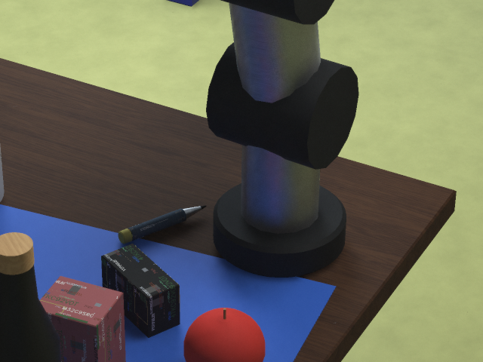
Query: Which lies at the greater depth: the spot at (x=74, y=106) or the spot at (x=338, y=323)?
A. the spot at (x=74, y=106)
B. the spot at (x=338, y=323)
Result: A. the spot at (x=74, y=106)
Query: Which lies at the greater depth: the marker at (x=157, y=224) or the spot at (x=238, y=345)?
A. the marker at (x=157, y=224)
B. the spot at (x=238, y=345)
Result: A. the marker at (x=157, y=224)
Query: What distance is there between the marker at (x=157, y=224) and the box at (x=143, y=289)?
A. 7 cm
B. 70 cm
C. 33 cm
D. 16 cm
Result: D. 16 cm
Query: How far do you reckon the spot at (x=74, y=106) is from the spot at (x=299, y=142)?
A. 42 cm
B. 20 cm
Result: A. 42 cm
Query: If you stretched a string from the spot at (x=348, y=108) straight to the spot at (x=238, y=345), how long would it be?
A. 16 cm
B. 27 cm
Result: B. 27 cm
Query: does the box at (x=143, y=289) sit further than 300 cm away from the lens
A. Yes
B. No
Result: B. No
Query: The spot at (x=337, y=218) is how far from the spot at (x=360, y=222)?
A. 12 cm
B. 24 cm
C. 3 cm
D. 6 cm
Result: D. 6 cm
